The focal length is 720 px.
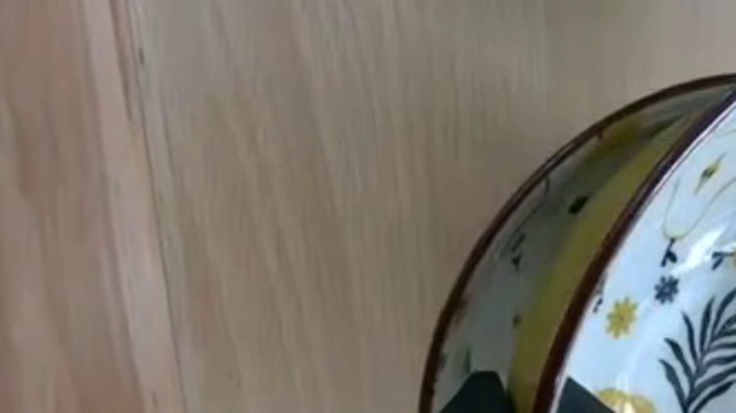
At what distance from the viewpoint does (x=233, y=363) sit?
0.312 meters

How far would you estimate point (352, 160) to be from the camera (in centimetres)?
30.8

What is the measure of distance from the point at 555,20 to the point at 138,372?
233mm

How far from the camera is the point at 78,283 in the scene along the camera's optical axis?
0.300 meters

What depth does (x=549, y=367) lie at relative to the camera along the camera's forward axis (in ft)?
0.279

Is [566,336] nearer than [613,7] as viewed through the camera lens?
Yes

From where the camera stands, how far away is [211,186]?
0.302 metres

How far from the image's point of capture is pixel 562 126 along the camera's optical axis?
319 mm

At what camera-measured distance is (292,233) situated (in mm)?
309

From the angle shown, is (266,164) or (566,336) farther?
(266,164)

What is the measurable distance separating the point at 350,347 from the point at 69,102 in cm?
14.9

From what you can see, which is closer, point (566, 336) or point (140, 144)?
point (566, 336)

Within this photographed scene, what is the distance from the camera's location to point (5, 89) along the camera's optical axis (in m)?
0.288

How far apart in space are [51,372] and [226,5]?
164 millimetres

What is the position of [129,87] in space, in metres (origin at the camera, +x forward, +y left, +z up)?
(0.293, 0.090, 0.045)

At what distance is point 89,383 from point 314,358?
3.64 inches

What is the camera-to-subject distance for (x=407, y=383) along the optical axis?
324 millimetres

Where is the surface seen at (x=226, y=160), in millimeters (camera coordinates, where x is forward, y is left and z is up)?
(302, 56, 18)

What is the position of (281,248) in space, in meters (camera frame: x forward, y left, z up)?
(0.309, 0.035, -0.018)

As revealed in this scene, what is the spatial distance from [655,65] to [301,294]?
7.50 inches
